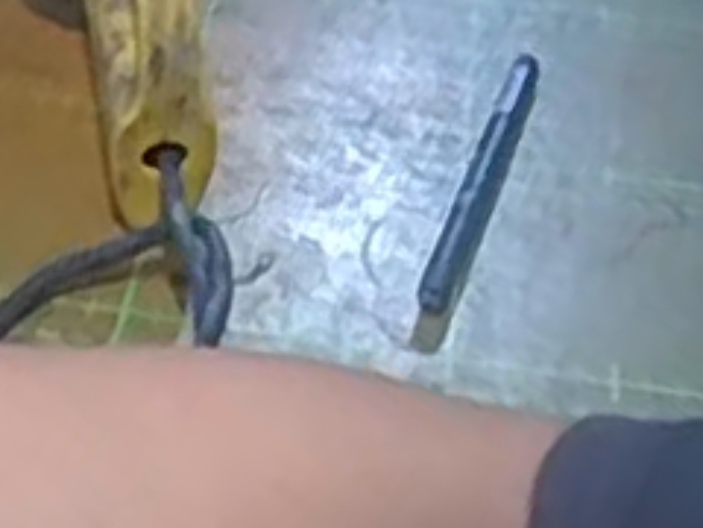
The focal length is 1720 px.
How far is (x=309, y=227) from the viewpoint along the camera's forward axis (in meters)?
0.580

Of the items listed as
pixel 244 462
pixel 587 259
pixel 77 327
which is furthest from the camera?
pixel 587 259

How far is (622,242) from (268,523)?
315 mm

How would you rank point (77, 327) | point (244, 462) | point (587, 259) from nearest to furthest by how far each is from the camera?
point (244, 462)
point (77, 327)
point (587, 259)

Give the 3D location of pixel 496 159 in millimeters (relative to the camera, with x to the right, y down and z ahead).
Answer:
(50, -36, 600)

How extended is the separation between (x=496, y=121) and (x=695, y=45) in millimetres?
119

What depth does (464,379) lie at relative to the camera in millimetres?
535

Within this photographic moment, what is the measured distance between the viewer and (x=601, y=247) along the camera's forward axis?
58.4 cm

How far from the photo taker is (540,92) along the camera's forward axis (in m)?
0.643

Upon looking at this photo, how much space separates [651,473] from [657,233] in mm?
309

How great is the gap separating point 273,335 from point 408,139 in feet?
0.370

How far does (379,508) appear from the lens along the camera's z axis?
0.298m

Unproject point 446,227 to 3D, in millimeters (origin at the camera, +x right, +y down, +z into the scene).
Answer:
(31, -12, 575)

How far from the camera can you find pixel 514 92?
625 mm

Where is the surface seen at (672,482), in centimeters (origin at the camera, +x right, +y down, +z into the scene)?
(5.2, 3.5, 28.7)

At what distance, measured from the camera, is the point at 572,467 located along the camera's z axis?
298mm

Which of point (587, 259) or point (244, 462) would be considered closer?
point (244, 462)

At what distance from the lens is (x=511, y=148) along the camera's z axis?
611 mm

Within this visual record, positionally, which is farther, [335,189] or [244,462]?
[335,189]

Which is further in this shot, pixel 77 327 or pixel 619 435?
pixel 77 327

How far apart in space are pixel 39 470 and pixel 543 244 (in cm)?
31.7

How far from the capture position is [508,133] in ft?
2.009

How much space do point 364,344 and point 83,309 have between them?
0.089m
